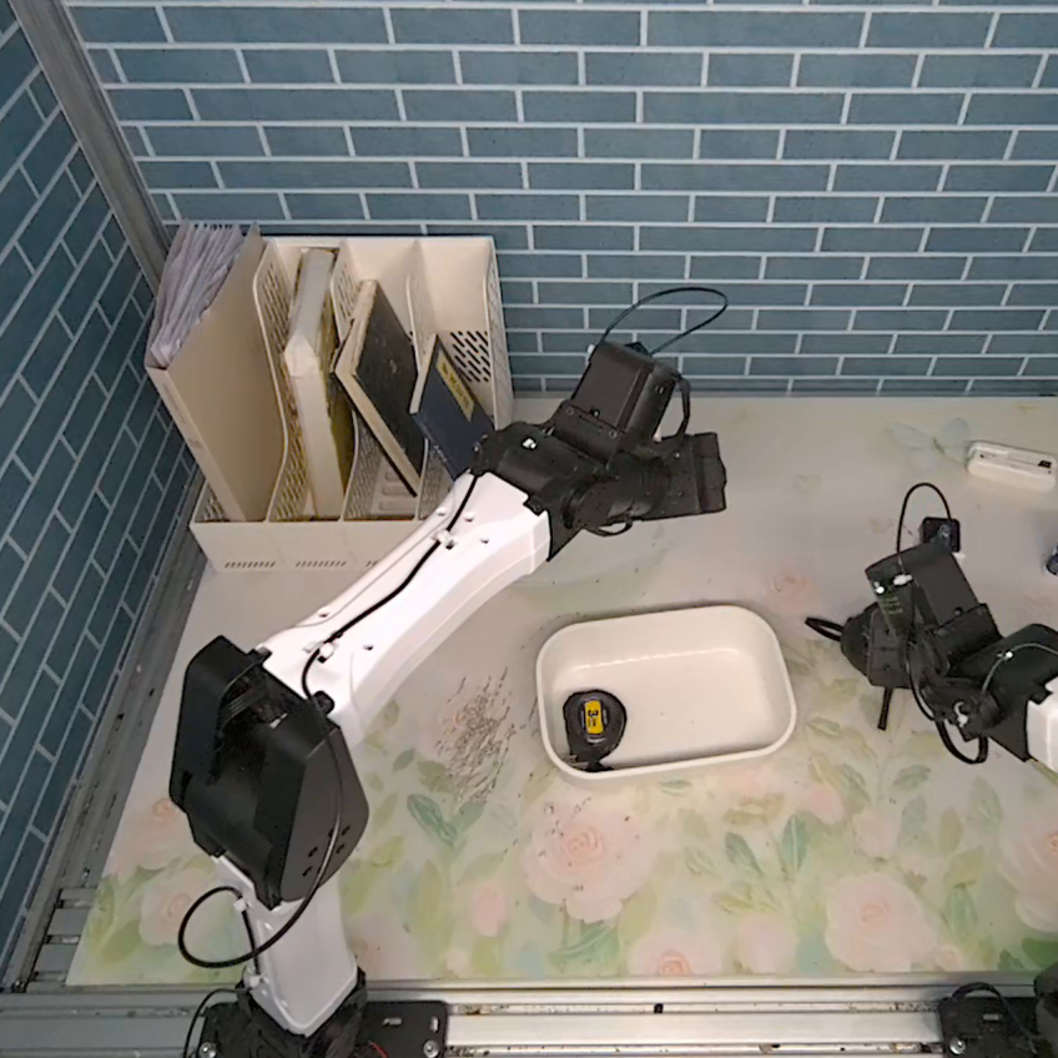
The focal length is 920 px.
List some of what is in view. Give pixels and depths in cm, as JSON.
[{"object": "black yellow tape measure", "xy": [594, 719], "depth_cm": 90.5}, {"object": "white book", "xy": [313, 362], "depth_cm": 89.9}, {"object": "dark blue booklet", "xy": [449, 414], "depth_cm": 106.9}, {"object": "white oval storage box", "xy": [700, 686], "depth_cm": 96.2}, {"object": "white rectangular remote box", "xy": [1022, 465], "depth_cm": 113.8}, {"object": "black cover book", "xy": [378, 373], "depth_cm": 101.0}]
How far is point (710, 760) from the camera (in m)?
0.849
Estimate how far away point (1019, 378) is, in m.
1.261
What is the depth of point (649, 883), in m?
0.841
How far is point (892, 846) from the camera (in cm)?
86.5
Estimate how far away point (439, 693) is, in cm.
96.3
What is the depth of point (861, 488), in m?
1.144
